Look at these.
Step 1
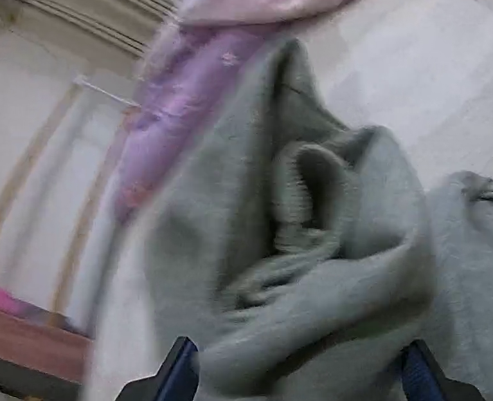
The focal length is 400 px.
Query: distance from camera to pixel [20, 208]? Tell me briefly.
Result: 2.25 metres, roughly.
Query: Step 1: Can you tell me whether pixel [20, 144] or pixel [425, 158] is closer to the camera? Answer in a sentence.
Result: That's pixel [425, 158].
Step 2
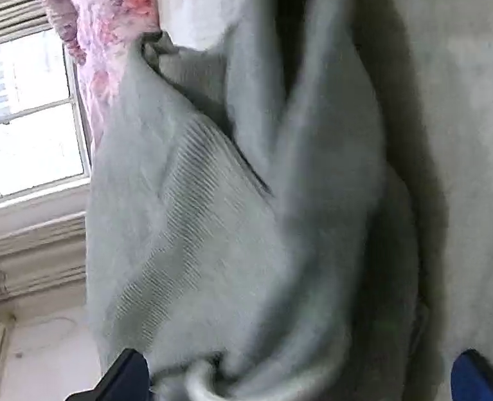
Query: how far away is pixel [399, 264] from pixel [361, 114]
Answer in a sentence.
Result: My estimate is 0.04 metres.
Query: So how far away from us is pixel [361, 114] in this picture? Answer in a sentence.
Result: The camera is 0.10 metres from pixel [361, 114].
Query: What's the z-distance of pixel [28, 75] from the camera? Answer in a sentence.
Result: I'd estimate 2.97 metres.
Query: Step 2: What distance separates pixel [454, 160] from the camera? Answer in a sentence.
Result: I'd say 0.10 metres.
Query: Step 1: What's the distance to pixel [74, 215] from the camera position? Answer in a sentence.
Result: I'd estimate 2.44 metres.
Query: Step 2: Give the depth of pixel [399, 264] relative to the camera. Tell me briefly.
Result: Roughly 0.11 metres from the viewpoint.
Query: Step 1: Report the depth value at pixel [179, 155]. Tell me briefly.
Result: Estimated at 0.99 metres.
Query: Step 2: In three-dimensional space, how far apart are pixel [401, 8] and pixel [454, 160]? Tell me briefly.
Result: Just about 0.05 metres.
